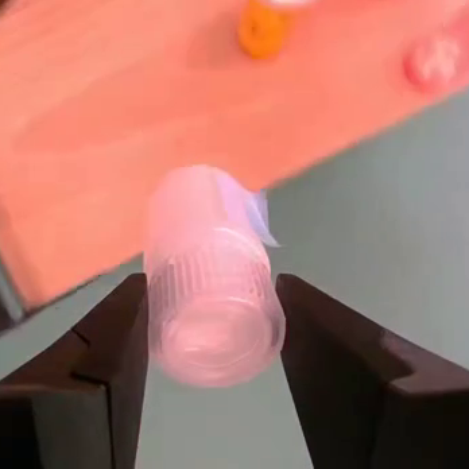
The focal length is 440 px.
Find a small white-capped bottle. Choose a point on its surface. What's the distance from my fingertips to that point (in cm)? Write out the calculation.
Where the fingertips would meet: pixel (224, 299), depth: about 10.9 cm
Small white-capped bottle: pixel (212, 297), depth: about 9.2 cm
Ahead = object depth - fingertip depth = 9.2 - 10.9 = -1.7 cm
Right of the fingertips: about -0.4 cm
Down from the fingertips: about -0.3 cm
Straight-line distance = sqrt(ahead^2 + right^2 + down^2) = sqrt((-1.7)^2 + (-0.4)^2 + (-0.3)^2) = 1.8 cm
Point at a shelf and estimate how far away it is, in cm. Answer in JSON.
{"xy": [157, 144], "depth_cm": 20.5}
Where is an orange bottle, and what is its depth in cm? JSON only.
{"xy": [270, 27], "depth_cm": 18.2}
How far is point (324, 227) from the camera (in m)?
0.344
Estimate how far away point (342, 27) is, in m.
0.200
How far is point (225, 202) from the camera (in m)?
0.122
